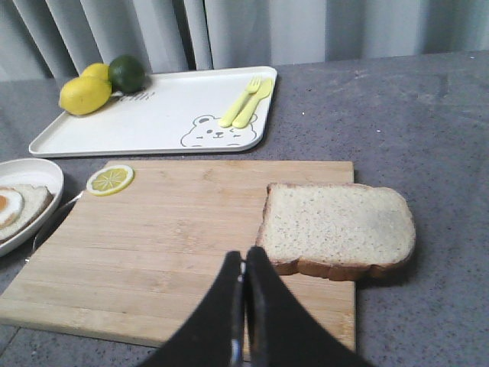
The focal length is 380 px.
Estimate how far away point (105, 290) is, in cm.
34.9
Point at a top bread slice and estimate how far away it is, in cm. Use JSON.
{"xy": [344, 231], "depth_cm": 33.8}
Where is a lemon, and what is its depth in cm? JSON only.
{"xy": [112, 179], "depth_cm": 47.7}
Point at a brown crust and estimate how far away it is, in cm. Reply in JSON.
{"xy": [354, 271], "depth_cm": 30.9}
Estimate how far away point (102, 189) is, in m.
0.46
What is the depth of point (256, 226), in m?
0.38
